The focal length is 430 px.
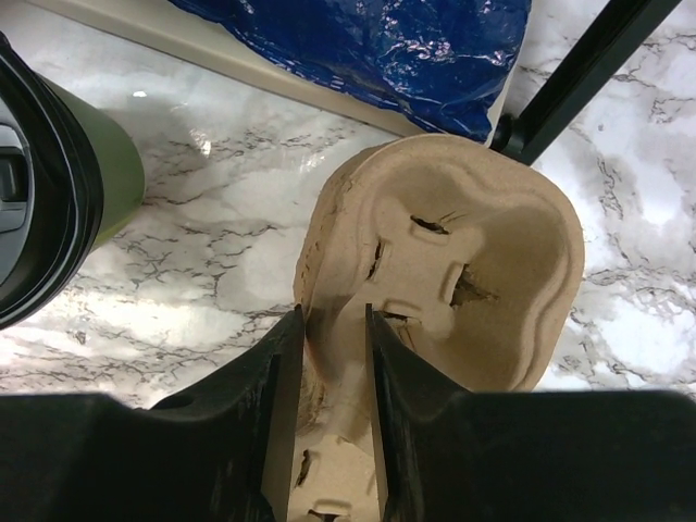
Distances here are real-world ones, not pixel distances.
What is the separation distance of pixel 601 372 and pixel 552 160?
0.150 m

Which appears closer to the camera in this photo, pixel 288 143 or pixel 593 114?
pixel 288 143

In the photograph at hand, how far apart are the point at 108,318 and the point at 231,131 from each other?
120 millimetres

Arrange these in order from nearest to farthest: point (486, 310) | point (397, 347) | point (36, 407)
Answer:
point (36, 407)
point (397, 347)
point (486, 310)

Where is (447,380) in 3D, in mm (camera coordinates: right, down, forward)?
(19, 24, 86)

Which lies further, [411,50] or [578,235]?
[578,235]

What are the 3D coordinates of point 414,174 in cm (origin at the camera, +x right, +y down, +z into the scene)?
(2.3, -3.2, 15.5)

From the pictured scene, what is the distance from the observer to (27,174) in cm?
10.3

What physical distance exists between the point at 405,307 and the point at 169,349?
13.5cm

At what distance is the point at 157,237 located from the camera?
223mm

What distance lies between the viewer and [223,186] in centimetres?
22.3

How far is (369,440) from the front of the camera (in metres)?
0.166

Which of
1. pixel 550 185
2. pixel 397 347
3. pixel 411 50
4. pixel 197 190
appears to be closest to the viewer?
pixel 397 347

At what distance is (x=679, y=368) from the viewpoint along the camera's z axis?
301 mm

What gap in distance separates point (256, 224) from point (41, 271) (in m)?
0.124

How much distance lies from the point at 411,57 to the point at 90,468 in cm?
13.9

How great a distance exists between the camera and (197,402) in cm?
7.2

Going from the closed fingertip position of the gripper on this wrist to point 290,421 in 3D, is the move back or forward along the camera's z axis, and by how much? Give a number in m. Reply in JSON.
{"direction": "back", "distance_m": 0.035}

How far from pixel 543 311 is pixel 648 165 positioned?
16.4 centimetres

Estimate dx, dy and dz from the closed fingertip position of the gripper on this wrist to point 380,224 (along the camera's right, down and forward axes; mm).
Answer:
(19, -37, 41)

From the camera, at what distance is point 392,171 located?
14.5cm

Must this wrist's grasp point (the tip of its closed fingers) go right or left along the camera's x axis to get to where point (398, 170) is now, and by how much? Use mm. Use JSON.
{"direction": "right", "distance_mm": 22}

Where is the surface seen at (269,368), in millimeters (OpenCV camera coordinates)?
(-18, 23, 93)

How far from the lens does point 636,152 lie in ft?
0.850

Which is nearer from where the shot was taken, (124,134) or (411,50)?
(411,50)

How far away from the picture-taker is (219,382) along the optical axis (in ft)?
0.279

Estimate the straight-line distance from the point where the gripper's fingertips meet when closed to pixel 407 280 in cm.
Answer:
5.9
